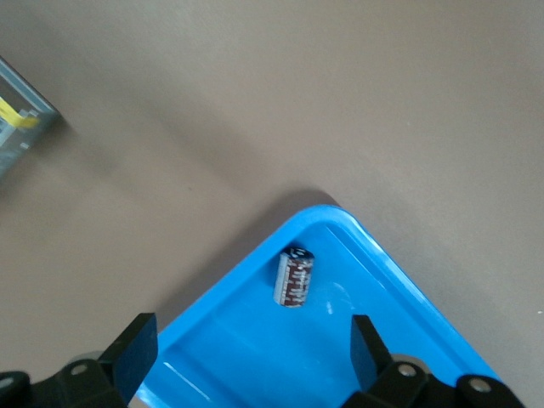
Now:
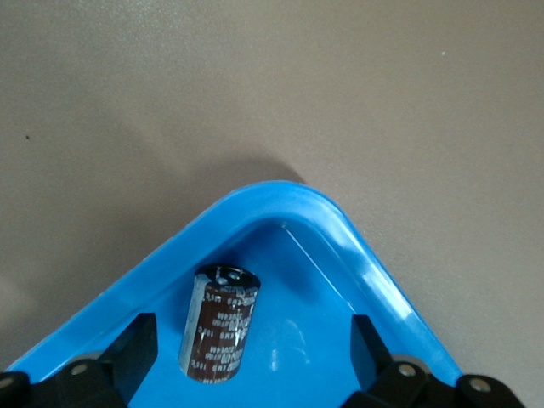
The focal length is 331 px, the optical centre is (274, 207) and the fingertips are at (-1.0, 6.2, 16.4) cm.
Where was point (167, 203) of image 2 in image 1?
[262, 216]
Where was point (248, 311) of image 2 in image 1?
[309, 270]
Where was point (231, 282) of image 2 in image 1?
[299, 256]
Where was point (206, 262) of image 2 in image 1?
[284, 246]
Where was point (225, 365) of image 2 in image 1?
[299, 298]
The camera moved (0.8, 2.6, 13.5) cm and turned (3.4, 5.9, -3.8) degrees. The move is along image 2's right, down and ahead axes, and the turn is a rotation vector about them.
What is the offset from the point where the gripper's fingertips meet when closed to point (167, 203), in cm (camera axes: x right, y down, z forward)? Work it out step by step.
In image 1: (262, 216)
Lens distortion: small
Corrected for the turn = (262, 216) rotated by (-3.4, -5.9, 3.8) degrees = (226, 234)
Parallax in x = 226 − 167 = 59 px
Pixels from centre = 226 − 274 = -48 px
Depth = (focal length × move right − pixels from centre × move ahead) / parallax = (331 × 0.8 − (-48) × 13.5) / 59 = (264.8 − (-648)) / 59 = 912.8 / 59 = 15.5 cm
Right of the camera = (x − centre x) × depth / focal length = (167 − 274) × 15.5 / 331 = -5.0 cm
Down from the camera = (y − centre y) × depth / focal length = (203 − 207) × 15.5 / 331 = -0.2 cm
Offset = (right, down, depth) − fingertips = (-5.0, -0.2, 15.5) − (-1.0, 6.2, 16.4) = (-4.0, -6.4, -0.9) cm
Is that point where the fingertips would close? no
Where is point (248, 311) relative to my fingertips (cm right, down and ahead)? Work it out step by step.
In image 1: (309, 270)
Lens distortion: small
Corrected for the turn = (309, 270) rotated by (-3.4, -5.9, 3.8) degrees = (270, 291)
Parallax in x = 270 − 248 = 22 px
Pixels from centre = 270 − 274 = -4 px
Depth = (focal length × move right − pixels from centre × move ahead) / parallax = (331 × 0.8 − (-4) × 13.5) / 22 = (264.8 − (-54)) / 22 = 318.8 / 22 = 14.5 cm
Right of the camera = (x − centre x) × depth / focal length = (248 − 274) × 14.5 / 331 = -1.1 cm
Down from the camera = (y − centre y) × depth / focal length = (311 − 207) × 14.5 / 331 = 4.6 cm
Offset = (right, down, depth) − fingertips = (-1.1, 4.6, 14.5) − (-1.0, 6.2, 16.4) = (-0.1, -1.6, -1.9) cm
Is that point where the fingertips would close? no
